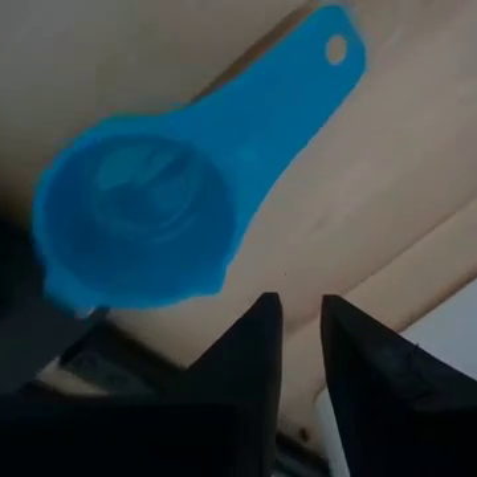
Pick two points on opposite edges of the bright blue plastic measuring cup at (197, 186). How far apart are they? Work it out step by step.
Real span: about 11.3 cm
Endpoints: (46, 265), (324, 121)
Span in pixels = sqrt((324 - 46)^2 + (265 - 121)^2) = 313 px
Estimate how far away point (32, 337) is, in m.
0.179
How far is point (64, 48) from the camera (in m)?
0.154
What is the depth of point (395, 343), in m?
0.077
